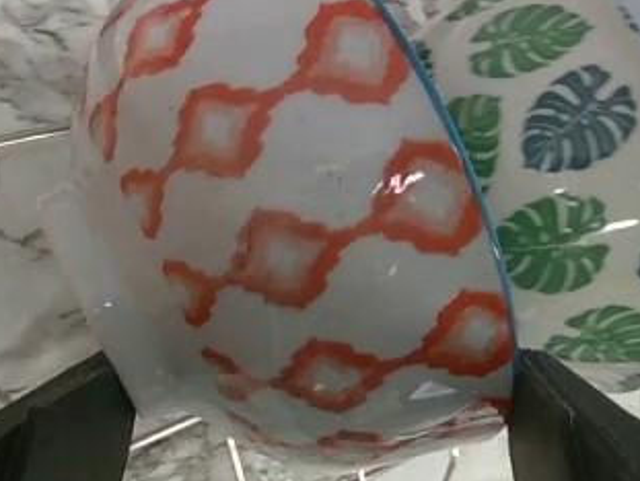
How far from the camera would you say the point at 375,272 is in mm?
114

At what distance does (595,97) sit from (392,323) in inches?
3.23

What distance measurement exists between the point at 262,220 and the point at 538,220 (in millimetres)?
77

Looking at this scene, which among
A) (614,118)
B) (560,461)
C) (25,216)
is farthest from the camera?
(25,216)

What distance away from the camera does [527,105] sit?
0.563 ft

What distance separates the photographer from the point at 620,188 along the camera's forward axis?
0.166 m

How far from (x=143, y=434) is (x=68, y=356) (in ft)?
0.115

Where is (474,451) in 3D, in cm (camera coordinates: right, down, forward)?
(6.5, 8.8, 33.1)

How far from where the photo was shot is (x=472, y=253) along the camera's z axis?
0.375 feet

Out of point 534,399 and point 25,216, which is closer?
point 534,399

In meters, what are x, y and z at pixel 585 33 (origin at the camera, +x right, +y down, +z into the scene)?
(0.058, -0.045, 0.174)

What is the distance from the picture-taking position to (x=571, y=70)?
17.1cm

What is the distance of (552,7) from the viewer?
18.1 cm

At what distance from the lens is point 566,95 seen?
0.557 feet

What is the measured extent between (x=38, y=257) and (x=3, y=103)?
0.149 ft

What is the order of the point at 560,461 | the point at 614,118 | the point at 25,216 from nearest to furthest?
the point at 560,461, the point at 614,118, the point at 25,216

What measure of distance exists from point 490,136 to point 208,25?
0.078m

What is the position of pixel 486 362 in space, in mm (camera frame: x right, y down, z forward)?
(25, 19, 122)

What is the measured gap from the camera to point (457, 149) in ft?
0.366

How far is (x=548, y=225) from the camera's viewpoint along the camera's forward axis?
168mm

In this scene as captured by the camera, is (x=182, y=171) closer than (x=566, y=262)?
Yes

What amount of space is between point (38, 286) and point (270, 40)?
155 millimetres

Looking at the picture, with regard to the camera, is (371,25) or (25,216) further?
(25,216)
